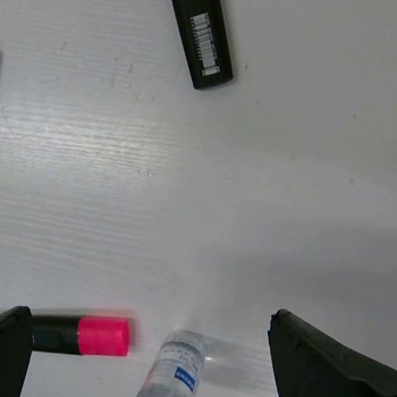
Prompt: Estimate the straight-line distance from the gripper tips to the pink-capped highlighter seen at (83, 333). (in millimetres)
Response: From the fingertips, the distance to the pink-capped highlighter seen at (83, 333) comes to 164mm.

